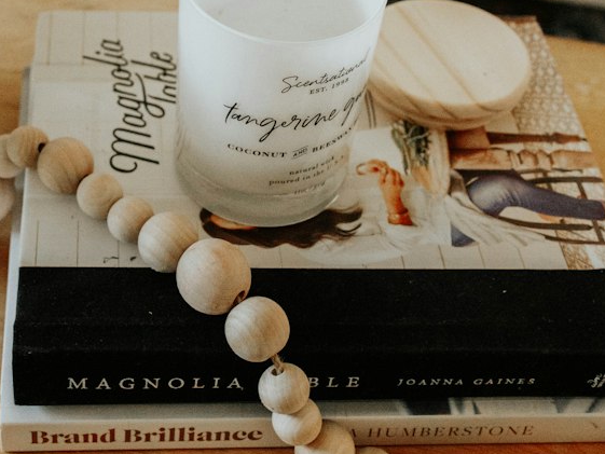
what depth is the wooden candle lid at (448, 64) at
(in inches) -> 26.0 inches
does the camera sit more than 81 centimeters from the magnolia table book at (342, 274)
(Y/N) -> N
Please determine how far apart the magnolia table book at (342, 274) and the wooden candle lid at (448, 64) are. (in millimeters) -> 124 millimeters
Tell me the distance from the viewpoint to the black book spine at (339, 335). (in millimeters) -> 562 millimeters
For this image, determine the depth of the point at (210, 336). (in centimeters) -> 56.0 centimeters
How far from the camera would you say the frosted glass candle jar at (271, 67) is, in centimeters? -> 55.0 centimeters
